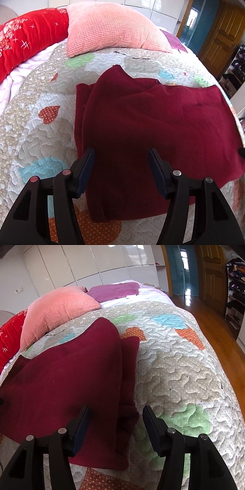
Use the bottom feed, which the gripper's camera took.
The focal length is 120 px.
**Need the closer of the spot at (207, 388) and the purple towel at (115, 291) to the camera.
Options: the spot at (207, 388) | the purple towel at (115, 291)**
the spot at (207, 388)

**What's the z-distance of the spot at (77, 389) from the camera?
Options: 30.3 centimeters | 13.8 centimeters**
13.8 centimeters

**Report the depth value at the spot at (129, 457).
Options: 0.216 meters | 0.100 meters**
0.100 meters

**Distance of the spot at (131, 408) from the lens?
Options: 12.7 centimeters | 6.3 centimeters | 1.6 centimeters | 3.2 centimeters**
12.7 centimeters

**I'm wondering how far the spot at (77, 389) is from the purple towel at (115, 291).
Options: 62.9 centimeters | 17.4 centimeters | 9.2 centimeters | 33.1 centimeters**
62.9 centimeters

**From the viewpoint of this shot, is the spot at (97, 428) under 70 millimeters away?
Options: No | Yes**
No

